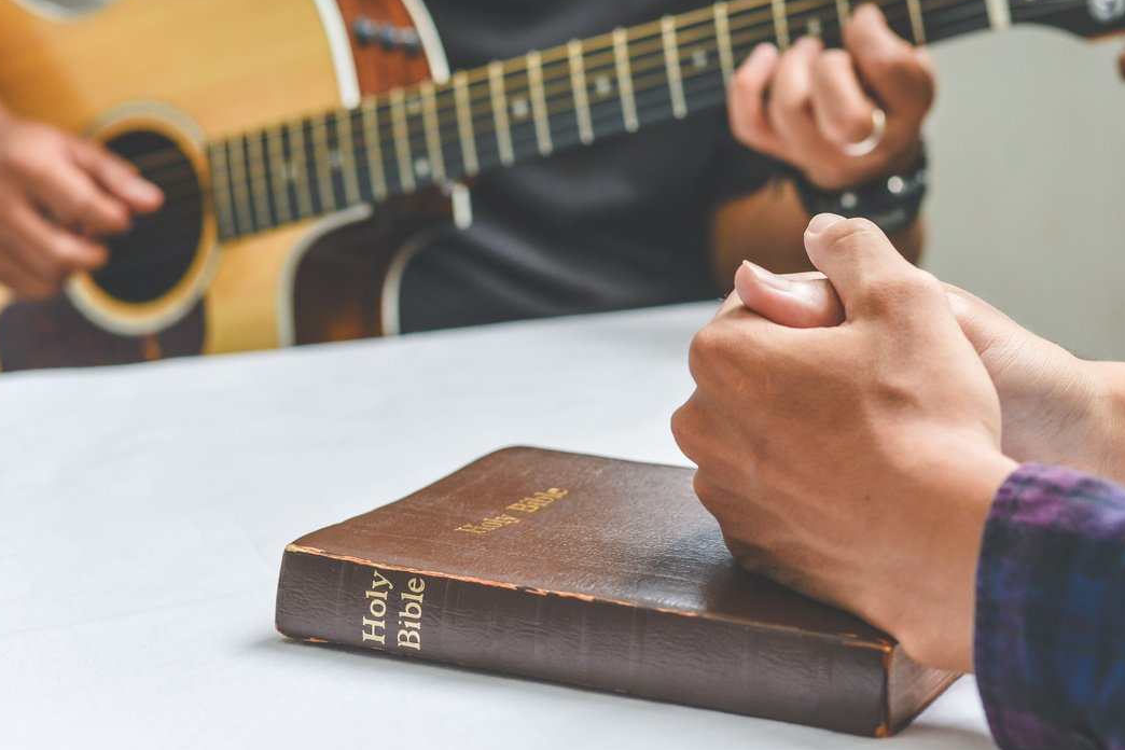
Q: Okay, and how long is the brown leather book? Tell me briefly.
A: Estimated 7.9 in.
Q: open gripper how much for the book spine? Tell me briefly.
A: That'd be about 1.0 in.
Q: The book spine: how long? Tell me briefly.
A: It measures roughly 7.6 in.
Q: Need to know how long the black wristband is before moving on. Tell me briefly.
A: It's 2.6 in long.
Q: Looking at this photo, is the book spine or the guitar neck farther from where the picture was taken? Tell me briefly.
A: The guitar neck, I'd say.
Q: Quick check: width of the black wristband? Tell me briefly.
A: Somewhere near 1.0 in.
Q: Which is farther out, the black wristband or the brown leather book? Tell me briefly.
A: Looks like the black wristband.
